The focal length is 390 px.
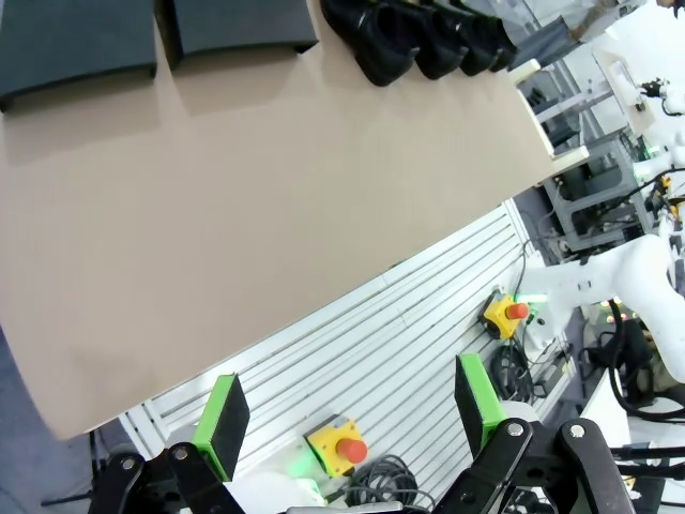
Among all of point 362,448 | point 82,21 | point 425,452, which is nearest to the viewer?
point 82,21

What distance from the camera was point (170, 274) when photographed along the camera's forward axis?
428 millimetres

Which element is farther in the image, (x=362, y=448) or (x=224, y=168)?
(x=362, y=448)

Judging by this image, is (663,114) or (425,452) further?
(663,114)

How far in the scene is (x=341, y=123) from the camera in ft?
1.957

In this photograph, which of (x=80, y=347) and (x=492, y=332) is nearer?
(x=80, y=347)

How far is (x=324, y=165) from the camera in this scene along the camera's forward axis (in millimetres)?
565

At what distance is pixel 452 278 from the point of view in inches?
33.06

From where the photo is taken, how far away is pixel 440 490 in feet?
2.379

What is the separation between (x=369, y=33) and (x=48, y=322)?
63.9cm

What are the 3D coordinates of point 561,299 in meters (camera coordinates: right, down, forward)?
(0.531, 0.088, 0.842)

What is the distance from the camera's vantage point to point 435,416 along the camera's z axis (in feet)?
2.465

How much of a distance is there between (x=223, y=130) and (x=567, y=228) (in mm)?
2764

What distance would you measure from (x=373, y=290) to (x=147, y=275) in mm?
428

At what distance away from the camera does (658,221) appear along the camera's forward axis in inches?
78.74

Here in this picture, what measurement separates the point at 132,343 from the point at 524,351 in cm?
86.1

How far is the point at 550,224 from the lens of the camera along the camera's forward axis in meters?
2.645

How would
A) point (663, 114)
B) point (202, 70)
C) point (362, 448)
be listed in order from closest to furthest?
point (202, 70)
point (362, 448)
point (663, 114)

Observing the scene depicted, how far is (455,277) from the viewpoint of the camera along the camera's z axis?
84.5 cm

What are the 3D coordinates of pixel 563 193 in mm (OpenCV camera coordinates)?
(1704, -540, 2644)

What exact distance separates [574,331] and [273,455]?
264.4 cm

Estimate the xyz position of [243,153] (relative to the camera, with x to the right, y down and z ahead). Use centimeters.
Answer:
(-13.5, -14.8, 50.3)

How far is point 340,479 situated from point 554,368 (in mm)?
697
